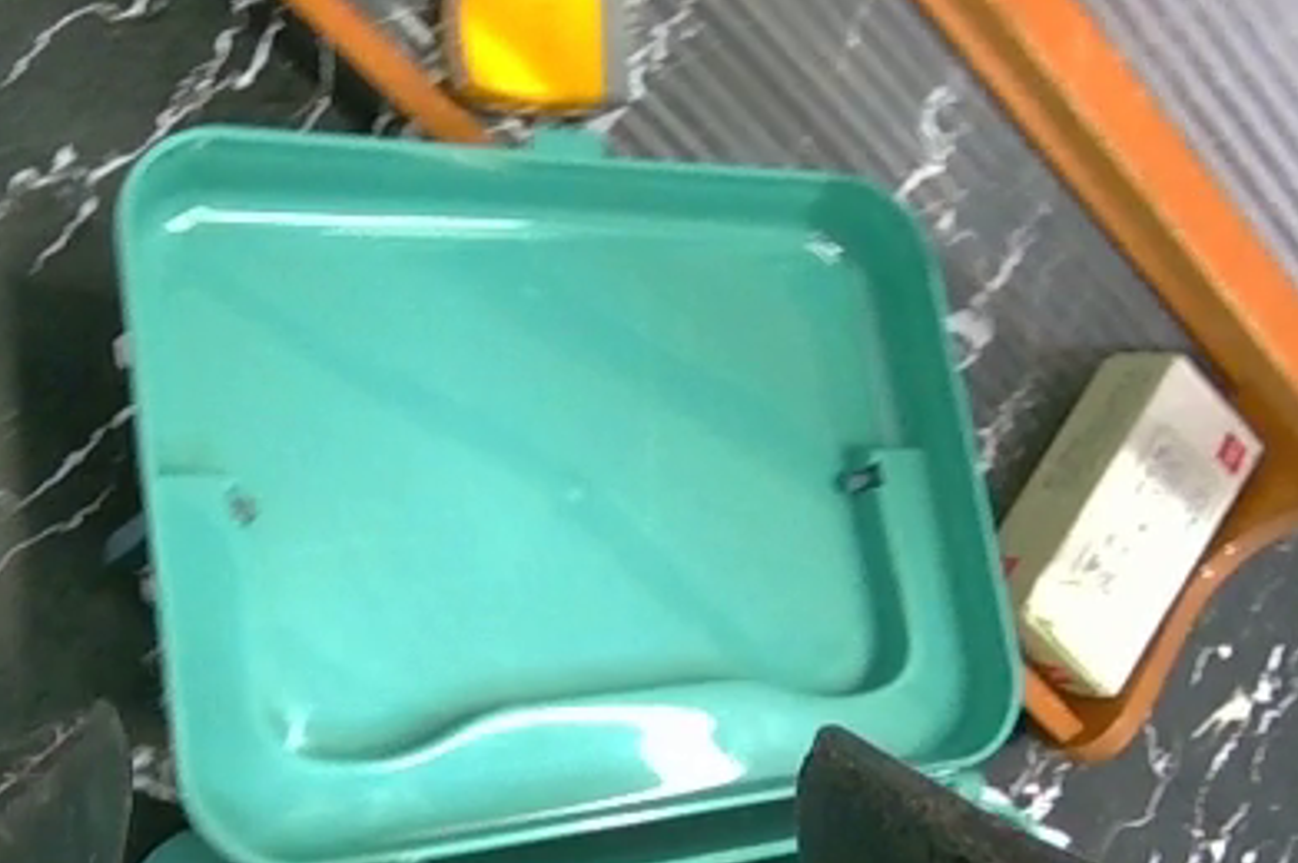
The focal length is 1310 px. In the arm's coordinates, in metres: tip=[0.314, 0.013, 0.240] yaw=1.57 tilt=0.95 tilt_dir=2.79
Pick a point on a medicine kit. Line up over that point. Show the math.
Medicine kit: pixel (566, 489)
Where the gripper would land: (195, 676)
Offset right in the picture ~ 0.095 m
Offset up in the picture ~ 0.042 m
Picture right, in the arm's axes = (cos(yaw), sin(yaw)) = (cos(1.57), sin(1.57)) = (0.001, 1.000)
Picture up, in the arm's axes = (-sin(yaw), cos(yaw)) = (-1.000, 0.001)
Move = offset right * picture right + offset up * picture up = 0.095 * (0.001, 1.000) + 0.042 * (-1.000, 0.001) = (-0.042, 0.095) m
New position = tip + move = (0.314, 0.013) + (-0.042, 0.095) = (0.272, 0.108) m
Length of the move = sqrt((-0.042)**2 + 0.095**2) = 0.104 m
Lined up before moving (within 0.02 m)? 0.104 >= 0.02, so no
